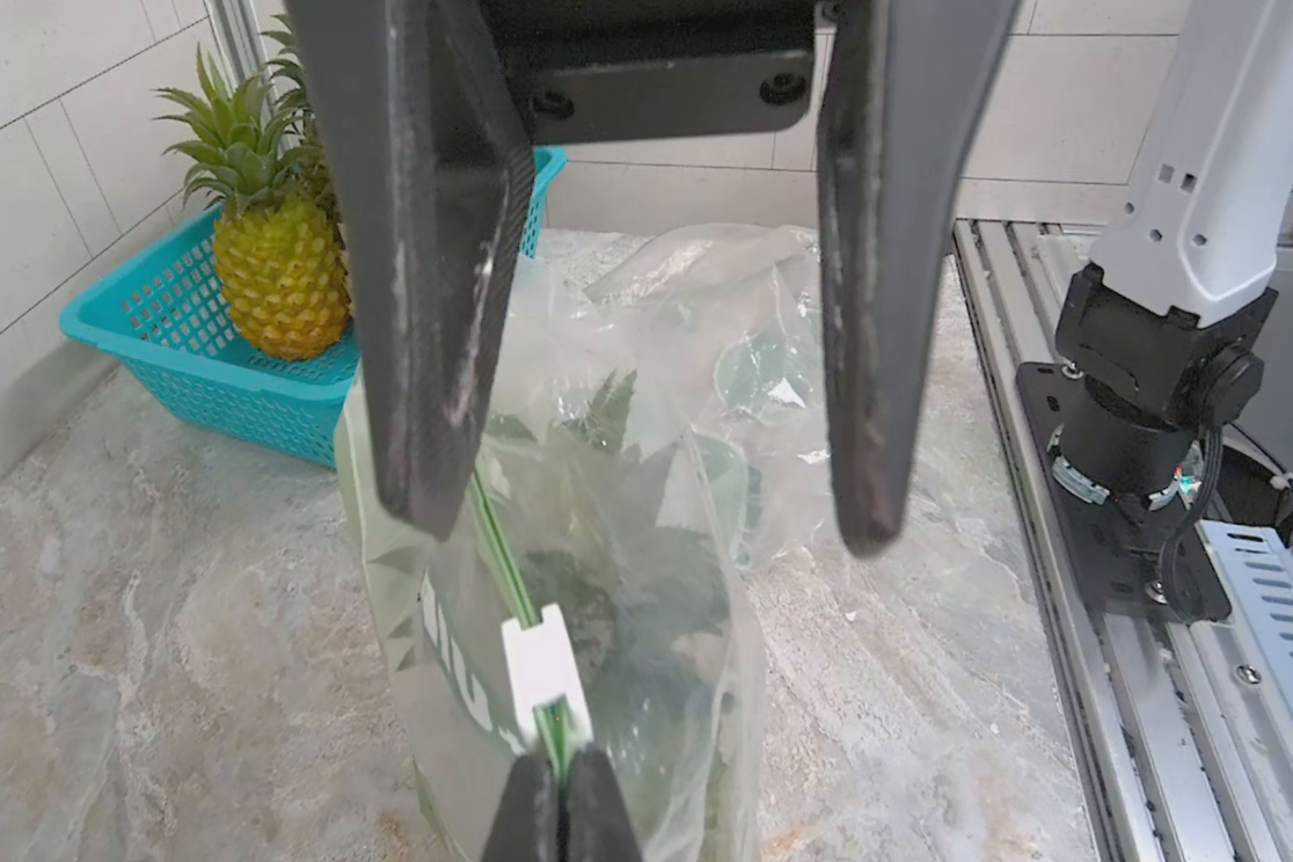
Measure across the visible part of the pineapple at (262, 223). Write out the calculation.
Physical span ≈ 19.7 cm
Edge pixels: (228, 86), (296, 359)
Apparent span = √((296 - 228)² + (359 - 86)²) = 281 px
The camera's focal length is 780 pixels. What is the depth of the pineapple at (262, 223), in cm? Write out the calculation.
Distance from the camera = focal length · physical span / apparent span = 780 · 19.7 / 281 = 54.7 cm
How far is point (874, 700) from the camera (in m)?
0.40
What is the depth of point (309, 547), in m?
0.50
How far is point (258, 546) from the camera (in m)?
0.51
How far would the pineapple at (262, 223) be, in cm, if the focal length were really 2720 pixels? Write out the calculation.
Distance from the camera = focal length · physical span / apparent span = 2720 · 19.7 / 281 = 190.7 cm
